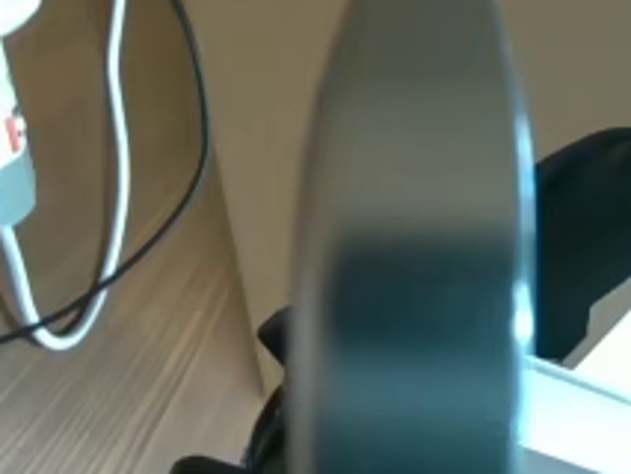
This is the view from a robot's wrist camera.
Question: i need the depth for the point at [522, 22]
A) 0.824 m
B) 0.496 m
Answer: A

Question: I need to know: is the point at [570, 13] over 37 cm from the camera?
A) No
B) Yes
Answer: B

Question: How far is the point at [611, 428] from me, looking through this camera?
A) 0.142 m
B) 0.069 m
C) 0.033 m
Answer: A

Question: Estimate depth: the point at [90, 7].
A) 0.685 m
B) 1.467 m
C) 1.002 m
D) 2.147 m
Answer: A

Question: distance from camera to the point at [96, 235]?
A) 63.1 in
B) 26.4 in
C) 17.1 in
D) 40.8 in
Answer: B

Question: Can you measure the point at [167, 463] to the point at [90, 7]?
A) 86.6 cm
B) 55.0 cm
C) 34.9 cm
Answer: C

